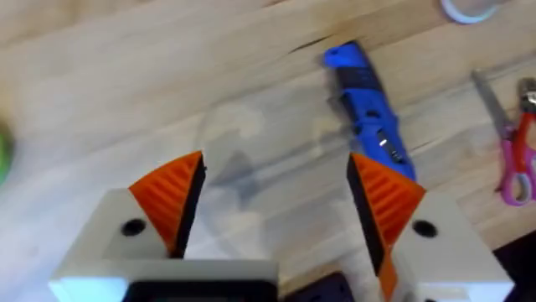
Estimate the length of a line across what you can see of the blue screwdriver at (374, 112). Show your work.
True size: about 4.9 cm
Edges: (350, 124), (389, 106)
Size in the image = sqrt((389 - 350)^2 + (124 - 106)^2) = 43 px
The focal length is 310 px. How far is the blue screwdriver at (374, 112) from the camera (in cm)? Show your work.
Distance = focal length * true size / size in the image = 310 * 4.9 / 43 = 35.3 cm
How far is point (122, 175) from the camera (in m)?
0.352
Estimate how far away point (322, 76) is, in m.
0.385
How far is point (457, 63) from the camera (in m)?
0.412
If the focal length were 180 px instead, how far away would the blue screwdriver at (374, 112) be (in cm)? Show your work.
Distance = focal length * true size / size in the image = 180 * 4.9 / 43 = 20.5 cm
